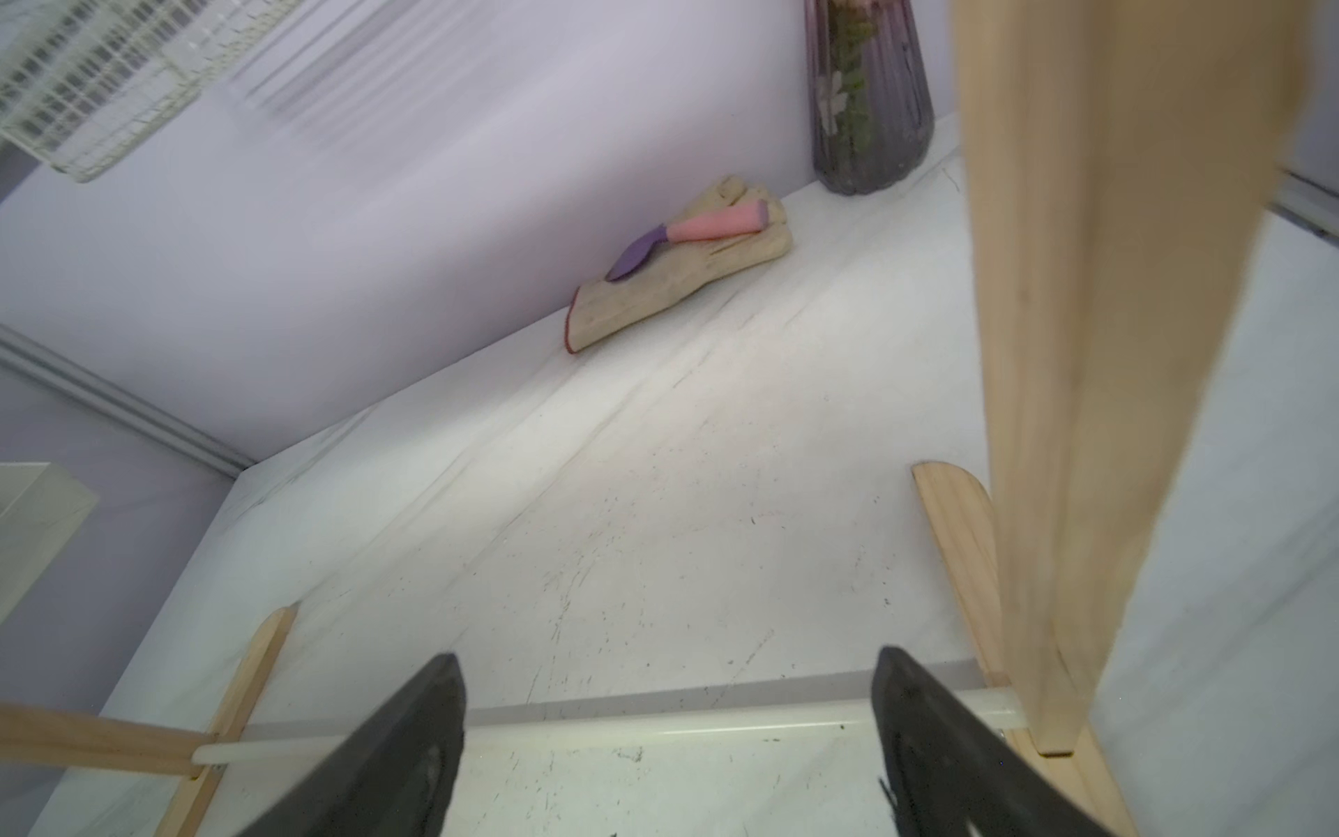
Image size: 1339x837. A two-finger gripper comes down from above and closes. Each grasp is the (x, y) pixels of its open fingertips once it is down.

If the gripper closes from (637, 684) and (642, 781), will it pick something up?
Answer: Yes

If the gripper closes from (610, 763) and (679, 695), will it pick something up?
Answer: No

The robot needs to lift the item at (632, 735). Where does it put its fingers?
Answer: [[640, 769], [642, 690]]

